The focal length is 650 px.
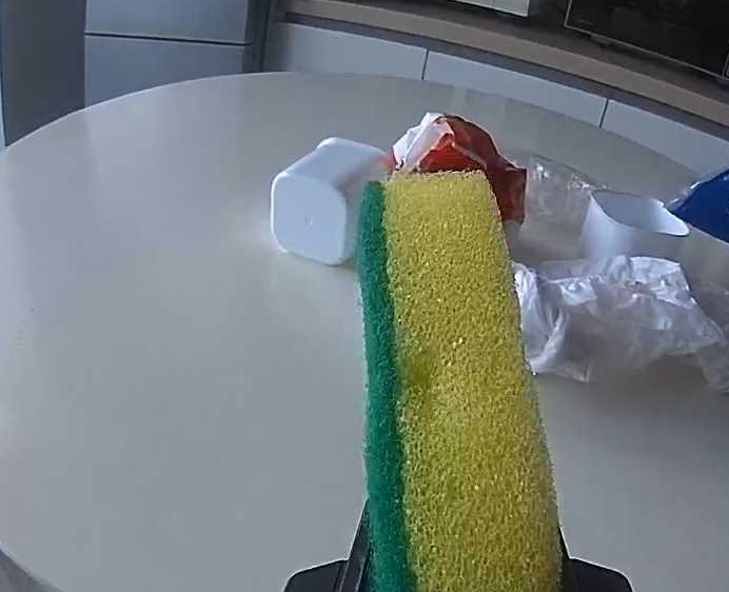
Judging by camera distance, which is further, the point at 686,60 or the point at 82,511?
the point at 686,60

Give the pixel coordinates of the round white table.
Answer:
[153,342]

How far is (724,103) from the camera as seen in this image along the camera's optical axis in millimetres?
1088

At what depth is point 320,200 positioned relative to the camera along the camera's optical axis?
1.212ft

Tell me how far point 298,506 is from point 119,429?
3.50 inches

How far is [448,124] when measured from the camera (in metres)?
0.353

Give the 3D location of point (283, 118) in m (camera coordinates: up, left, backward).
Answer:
(0.179, 0.084, -0.633)

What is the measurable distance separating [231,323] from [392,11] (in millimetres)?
1159

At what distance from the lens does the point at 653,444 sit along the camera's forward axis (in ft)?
0.946

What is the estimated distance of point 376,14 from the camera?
4.321 feet

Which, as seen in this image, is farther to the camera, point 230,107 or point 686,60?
point 686,60

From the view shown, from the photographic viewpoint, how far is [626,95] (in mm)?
1169

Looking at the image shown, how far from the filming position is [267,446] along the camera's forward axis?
267 mm

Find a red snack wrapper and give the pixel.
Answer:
(474,163)

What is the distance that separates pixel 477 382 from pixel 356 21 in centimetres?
139.1

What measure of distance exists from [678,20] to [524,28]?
1.110 ft

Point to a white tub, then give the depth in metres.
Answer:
[316,200], 0.370 metres

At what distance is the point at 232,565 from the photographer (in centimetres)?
21.5

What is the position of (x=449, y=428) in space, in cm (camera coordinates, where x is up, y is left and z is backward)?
(-1.9, -1.2, -9.1)
